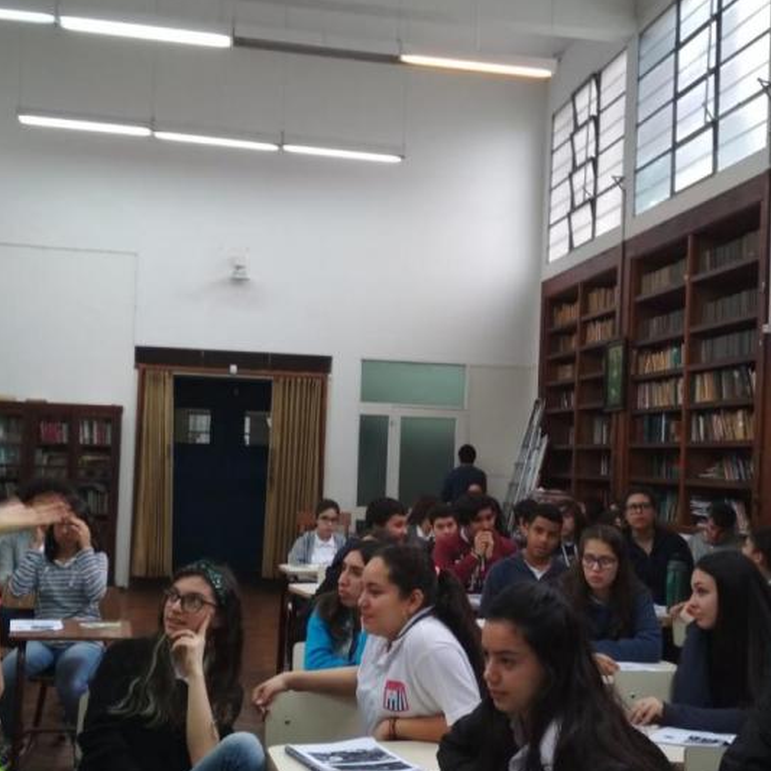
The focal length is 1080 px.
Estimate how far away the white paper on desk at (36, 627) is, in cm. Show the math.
Edges: (9, 626), (63, 625)
True span: about 22.9 cm
Apparent span = sqrt((63 - 9)^2 + (626 - 625)^2) = 54 px
Depth = focal length * true span / apparent span = 1080 * 22.9 / 54 = 458.0 cm
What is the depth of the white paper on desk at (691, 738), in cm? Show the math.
Edges: (647, 734), (731, 742)
True span: about 24.4 cm
Apparent span = sqrt((731 - 647)^2 + (742 - 734)^2) = 84 px
Depth = focal length * true span / apparent span = 1080 * 24.4 / 84 = 313.7 cm
